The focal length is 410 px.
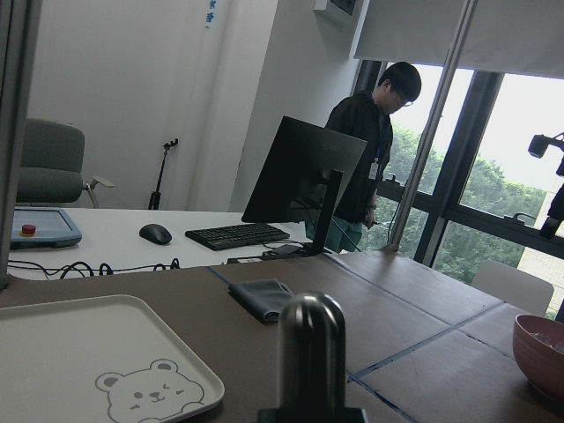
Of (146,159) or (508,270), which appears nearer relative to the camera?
(508,270)

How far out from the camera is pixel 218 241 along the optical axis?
135.6 cm

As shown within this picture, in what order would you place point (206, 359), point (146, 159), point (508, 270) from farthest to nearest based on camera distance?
point (146, 159), point (508, 270), point (206, 359)

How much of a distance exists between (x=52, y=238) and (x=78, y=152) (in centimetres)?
158.0

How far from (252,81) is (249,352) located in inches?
82.35

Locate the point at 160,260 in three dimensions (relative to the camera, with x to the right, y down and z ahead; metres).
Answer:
(-0.332, 0.127, 1.117)

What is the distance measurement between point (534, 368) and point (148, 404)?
0.614 meters

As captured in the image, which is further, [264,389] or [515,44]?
[515,44]

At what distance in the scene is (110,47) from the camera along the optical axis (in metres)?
2.472

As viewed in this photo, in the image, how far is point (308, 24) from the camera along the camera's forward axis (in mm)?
2543

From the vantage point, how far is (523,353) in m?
0.700

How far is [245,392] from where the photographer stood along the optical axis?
1.686 feet

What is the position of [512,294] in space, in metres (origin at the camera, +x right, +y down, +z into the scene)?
(1.156, 0.407, 2.058)

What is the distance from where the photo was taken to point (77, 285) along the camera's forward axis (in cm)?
66.1

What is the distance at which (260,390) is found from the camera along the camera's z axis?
1.716 ft

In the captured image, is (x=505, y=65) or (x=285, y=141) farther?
(x=505, y=65)

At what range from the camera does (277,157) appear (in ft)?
3.690

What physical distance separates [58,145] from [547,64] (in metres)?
2.701

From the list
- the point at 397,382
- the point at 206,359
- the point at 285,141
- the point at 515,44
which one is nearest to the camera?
the point at 206,359

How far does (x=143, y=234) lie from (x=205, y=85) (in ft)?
5.586

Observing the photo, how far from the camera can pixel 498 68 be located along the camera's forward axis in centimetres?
230.1

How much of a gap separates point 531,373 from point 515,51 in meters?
2.128

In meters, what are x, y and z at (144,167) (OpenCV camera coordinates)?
(-0.964, -0.322, 2.873)
